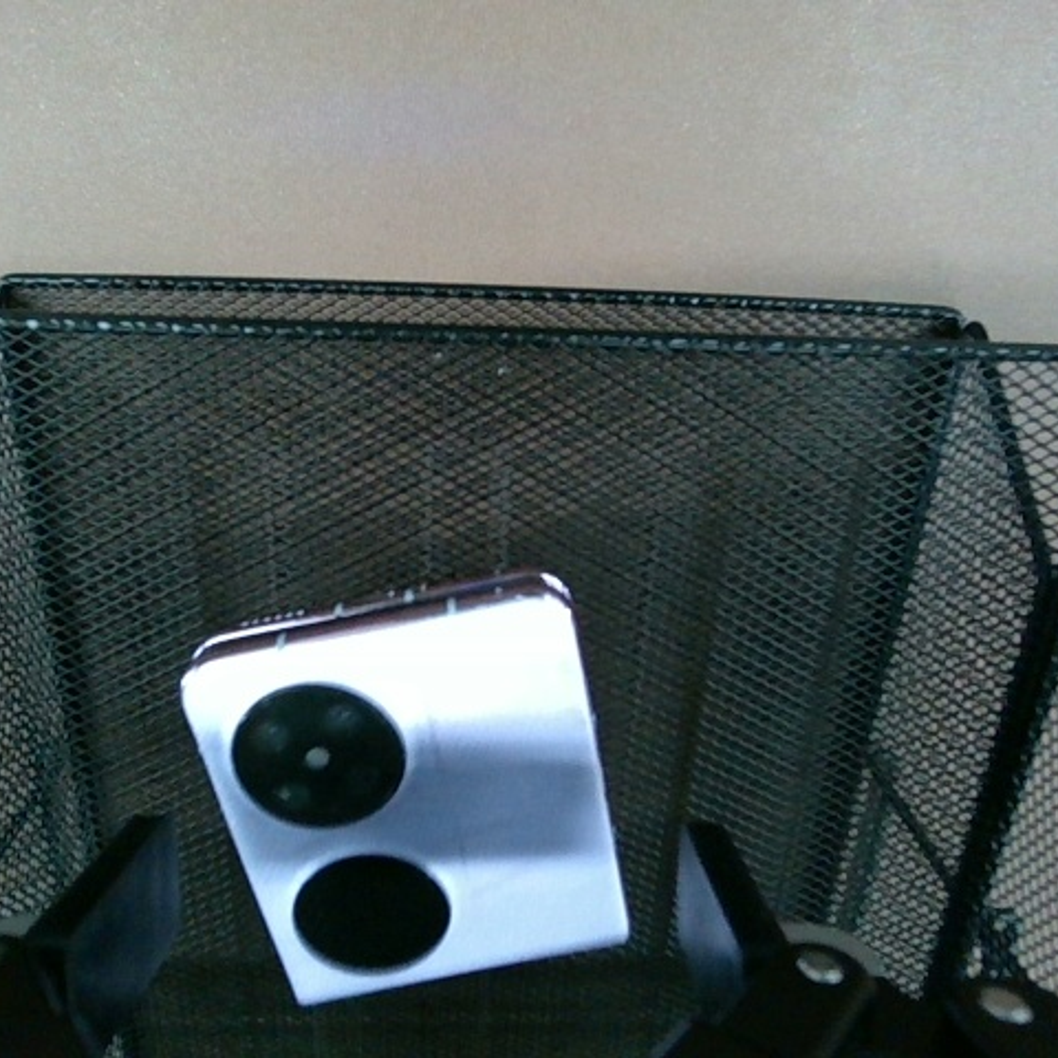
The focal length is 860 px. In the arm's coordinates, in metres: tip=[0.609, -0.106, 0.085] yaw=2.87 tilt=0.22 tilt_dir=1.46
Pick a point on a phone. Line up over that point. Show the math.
Phone: pixel (395, 743)
Where the gripper would land: (436, 837)
Offset right in the image ≈ -0.006 m
Offset up in the image ≈ 0.023 m
Image right, in the arm's axes = (cos(yaw), sin(yaw)) = (cos(2.87), sin(2.87)) = (-0.963, 0.268)
Image up, in the arm's axes = (-sin(yaw), cos(yaw)) = (-0.268, -0.963)
Move = offset right × image right + offset up × image up = -0.006 × (-0.963, 0.268) + 0.023 × (-0.268, -0.963) = (0.000, -0.024) m
New position = tip + move = (0.609, -0.106) + (0.000, -0.024) = (0.609, -0.130) m
Distance to move = √(0.000² + (-0.024)²) = 0.024 m
Lined up before moving (within 0.02 m)? 0.024 ≥ 0.02, so no
